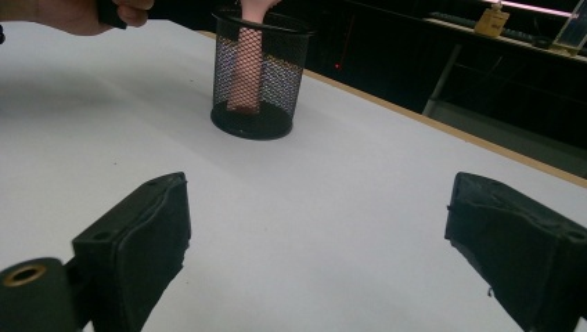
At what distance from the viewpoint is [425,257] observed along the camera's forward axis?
0.631 ft

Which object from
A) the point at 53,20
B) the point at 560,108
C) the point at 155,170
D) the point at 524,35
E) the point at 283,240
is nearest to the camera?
the point at 283,240

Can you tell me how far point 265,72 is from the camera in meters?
0.247

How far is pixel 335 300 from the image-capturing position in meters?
0.155

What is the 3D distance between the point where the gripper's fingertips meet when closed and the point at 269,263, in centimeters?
7.4

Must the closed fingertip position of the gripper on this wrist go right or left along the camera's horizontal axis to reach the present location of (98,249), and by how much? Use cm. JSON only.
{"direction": "left", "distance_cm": 4.4}

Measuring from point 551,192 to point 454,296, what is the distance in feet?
0.718

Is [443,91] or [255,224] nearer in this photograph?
[255,224]

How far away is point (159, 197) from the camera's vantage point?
7.5cm

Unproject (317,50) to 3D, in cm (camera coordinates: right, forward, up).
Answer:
(15.4, 180.5, 70.1)

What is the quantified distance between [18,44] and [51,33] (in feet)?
0.211

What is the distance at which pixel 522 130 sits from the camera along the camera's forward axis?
4.682ft

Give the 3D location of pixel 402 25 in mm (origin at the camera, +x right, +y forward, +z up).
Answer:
(397, 1078, 510)

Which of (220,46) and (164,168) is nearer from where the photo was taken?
(164,168)

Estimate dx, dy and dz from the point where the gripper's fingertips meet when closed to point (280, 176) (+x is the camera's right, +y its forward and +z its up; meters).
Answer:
(-0.018, 0.125, 0.001)

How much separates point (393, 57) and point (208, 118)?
5.230ft

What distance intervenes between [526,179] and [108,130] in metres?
0.409

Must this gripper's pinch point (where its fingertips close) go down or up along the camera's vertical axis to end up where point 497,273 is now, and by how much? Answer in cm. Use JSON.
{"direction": "down", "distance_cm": 1.8}

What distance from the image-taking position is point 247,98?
0.259 metres

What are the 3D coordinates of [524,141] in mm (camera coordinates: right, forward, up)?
(1112, 1430, 120)

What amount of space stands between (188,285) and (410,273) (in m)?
0.126

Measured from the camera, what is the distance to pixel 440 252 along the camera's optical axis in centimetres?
19.9

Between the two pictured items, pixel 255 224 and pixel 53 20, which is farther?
pixel 53 20

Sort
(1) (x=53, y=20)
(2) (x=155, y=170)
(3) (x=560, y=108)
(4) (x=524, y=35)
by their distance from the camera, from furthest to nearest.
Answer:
(3) (x=560, y=108) > (4) (x=524, y=35) > (1) (x=53, y=20) > (2) (x=155, y=170)

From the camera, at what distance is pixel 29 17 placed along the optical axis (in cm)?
23.1

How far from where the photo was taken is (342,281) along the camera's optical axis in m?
0.166

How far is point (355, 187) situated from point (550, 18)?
151.6cm
